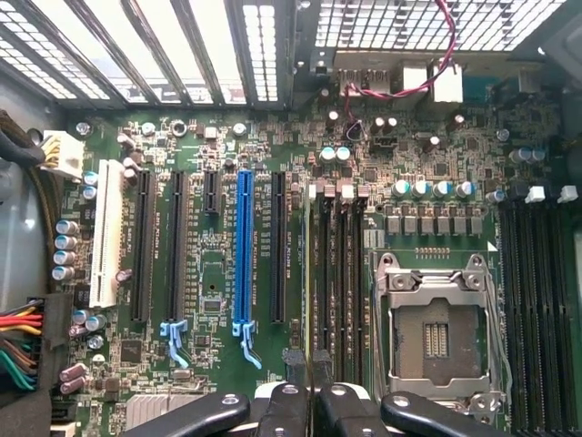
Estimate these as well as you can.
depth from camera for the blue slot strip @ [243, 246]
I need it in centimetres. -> 21.6 centimetres
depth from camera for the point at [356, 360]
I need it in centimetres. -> 21.4 centimetres
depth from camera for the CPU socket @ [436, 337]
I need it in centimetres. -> 21.6 centimetres
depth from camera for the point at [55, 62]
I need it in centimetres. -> 17.9 centimetres
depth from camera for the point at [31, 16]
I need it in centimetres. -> 14.6 centimetres
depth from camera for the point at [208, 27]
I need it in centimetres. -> 15.4 centimetres
